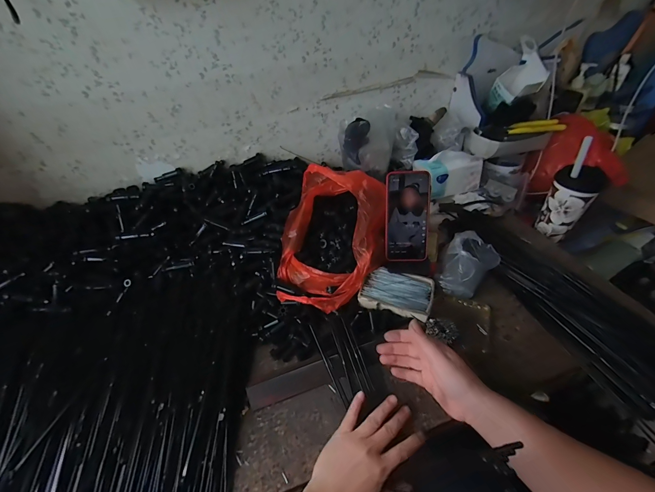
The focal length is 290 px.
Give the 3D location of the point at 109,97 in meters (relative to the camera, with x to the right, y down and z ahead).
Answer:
(-0.441, -0.299, 0.589)

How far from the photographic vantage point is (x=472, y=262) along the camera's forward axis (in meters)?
0.509

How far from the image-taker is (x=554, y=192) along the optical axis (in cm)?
64.2

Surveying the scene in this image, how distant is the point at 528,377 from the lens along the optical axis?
446mm

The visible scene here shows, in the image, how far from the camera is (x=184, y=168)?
0.723m

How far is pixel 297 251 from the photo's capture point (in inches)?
22.43

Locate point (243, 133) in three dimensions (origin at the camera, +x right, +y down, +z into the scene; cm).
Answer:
(-20.8, -27.7, 71.8)

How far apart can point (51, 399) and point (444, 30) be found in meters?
1.039

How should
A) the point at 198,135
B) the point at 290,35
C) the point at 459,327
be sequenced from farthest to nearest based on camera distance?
the point at 198,135 > the point at 290,35 > the point at 459,327

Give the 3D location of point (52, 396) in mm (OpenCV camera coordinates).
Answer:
(-388, 212, 412)

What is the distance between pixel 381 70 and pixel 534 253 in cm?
54.5

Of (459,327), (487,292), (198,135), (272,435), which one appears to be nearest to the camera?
(272,435)

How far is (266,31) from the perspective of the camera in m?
0.602

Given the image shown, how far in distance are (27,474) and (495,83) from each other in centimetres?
115.5

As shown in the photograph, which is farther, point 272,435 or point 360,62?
point 360,62

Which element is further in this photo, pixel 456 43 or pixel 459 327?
pixel 456 43

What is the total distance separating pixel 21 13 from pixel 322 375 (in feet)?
2.530

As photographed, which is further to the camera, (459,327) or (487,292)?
(487,292)

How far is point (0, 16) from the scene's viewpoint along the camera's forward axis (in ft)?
1.582

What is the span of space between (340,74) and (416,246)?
1.512 ft

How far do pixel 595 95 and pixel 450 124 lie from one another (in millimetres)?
560

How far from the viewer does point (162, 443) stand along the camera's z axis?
1.249 feet

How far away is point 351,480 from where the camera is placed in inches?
13.25
